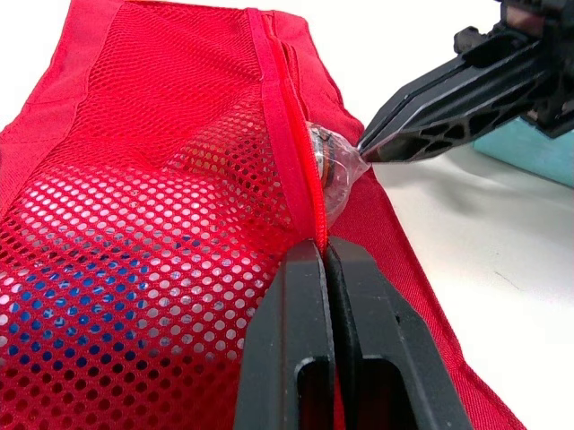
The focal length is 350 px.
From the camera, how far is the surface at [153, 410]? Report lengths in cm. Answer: 8.6 cm
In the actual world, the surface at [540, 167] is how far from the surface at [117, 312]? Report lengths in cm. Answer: 21.4 cm
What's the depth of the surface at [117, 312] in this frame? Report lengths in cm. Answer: 9.5 cm
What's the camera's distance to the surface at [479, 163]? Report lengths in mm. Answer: 194 mm
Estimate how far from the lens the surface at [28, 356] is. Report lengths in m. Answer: 0.088 m
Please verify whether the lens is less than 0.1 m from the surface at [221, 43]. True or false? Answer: false
